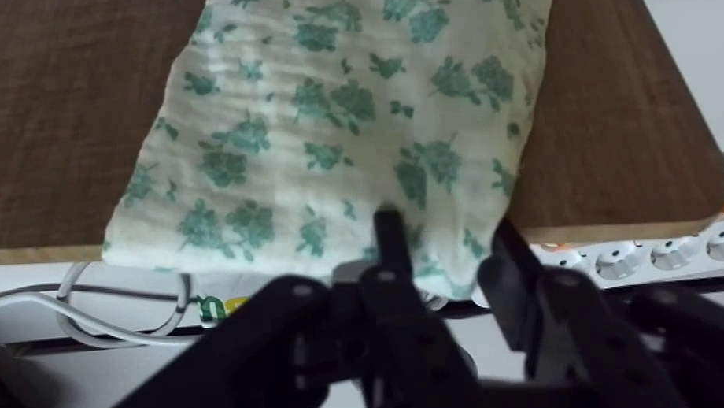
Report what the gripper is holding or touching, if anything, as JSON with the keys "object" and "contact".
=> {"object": "white cloth with green floral print", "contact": "appears to be gripping or touching its edge"}
Work out which of the spot at pixel <511, 57> and the spot at pixel <696, 76> is closer to the camera.
=> The spot at pixel <511, 57>.
Tell me the distance from the viewpoint to the cloth @ <345, 77>.
=> Approximately 178 mm.
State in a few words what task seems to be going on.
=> Folding or moving a cloth
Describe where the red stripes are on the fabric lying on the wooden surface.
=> The fabric has no red stripes; it is whitish with a green floral pattern.
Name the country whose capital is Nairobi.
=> Kenya
